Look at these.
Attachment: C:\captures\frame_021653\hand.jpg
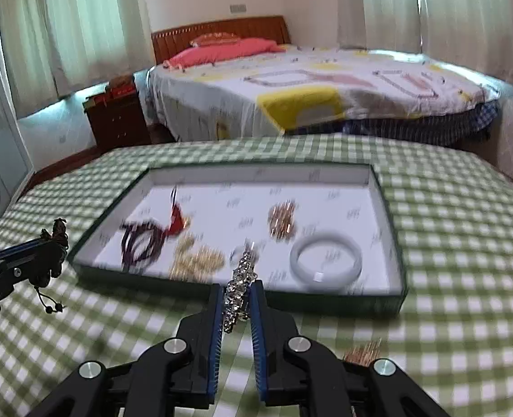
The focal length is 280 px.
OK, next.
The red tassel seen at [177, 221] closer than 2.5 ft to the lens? Yep.
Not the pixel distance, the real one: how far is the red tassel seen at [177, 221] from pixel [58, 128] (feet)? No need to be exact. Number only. 8
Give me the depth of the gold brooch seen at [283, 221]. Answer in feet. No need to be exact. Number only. 1
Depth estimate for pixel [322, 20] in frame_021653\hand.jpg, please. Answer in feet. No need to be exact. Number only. 7
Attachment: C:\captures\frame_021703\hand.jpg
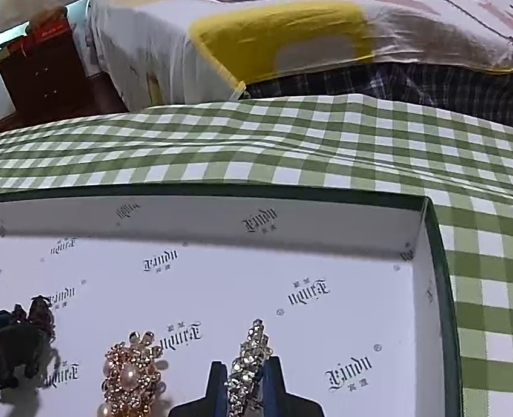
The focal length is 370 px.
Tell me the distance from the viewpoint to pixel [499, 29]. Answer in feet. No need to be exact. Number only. 2
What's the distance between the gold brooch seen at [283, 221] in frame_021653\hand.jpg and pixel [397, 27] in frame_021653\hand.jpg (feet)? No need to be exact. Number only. 6
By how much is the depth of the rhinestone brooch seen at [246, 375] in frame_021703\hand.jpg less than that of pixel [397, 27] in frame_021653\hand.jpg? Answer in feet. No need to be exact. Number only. 4
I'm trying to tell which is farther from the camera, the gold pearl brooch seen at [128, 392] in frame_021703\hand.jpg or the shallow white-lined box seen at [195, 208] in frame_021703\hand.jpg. shallow white-lined box
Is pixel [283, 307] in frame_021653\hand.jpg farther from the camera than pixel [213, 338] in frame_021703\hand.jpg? Yep.
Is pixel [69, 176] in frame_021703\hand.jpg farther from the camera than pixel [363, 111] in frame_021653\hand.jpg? Nope.
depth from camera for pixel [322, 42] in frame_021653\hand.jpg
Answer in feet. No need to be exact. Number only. 7
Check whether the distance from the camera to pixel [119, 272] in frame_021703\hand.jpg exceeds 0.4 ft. Yep.
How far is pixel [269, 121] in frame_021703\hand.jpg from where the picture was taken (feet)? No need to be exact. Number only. 1
